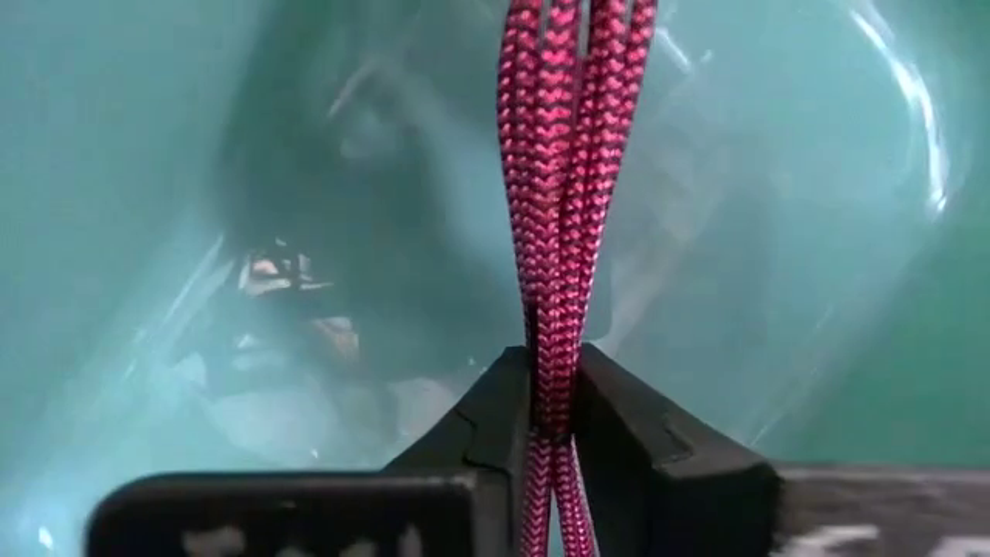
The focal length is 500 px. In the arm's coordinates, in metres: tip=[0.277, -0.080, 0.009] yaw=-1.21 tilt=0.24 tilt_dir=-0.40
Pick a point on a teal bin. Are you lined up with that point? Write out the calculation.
Teal bin: pixel (249, 141)
Going straight down, the gripper lands at: (537, 341)
Offset right in the picture: about -0.062 m
Offset up in the picture: about 0.048 m
Picture right, in the arm's axes = (cos(yaw), sin(yaw)) = (cos(-1.21), sin(-1.21)) = (0.353, -0.936)
Picture up, in the arm's axes = (-sin(yaw), cos(yaw)) = (0.936, 0.353)
Move = offset right * picture right + offset up * picture up = -0.062 * (0.353, -0.936) + 0.048 * (0.936, 0.353) = (0.023, 0.075) m
Goal = tip + move = (0.277, -0.080) + (0.023, 0.075) = (0.300, -0.005) m
Distance to move = sqrt(0.023^2 + 0.075^2) = 0.078 m
Lined up (within 0.02 m)? 0.078 >= 0.02, so no
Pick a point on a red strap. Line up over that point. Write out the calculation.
Red strap: pixel (568, 95)
Going straight down, the gripper lands at: (537, 341)
Offset right in the picture: about -0.003 m
Offset up in the picture: about 0.052 m
Picture right, in the arm's axes = (cos(yaw), sin(yaw)) = (cos(-1.21), sin(-1.21)) = (0.353, -0.936)
Picture up, in the arm's axes = (-sin(yaw), cos(yaw)) = (0.936, 0.353)
Move = offset right * picture right + offset up * picture up = -0.003 * (0.353, -0.936) + 0.052 * (0.936, 0.353) = (0.048, 0.021) m
Goal = tip + move = (0.277, -0.080) + (0.048, 0.021) = (0.325, -0.059) m
Distance to move = sqrt(0.048^2 + 0.021^2) = 0.052 m
Lined up already (within 0.02 m)? 0.052 >= 0.02, so no
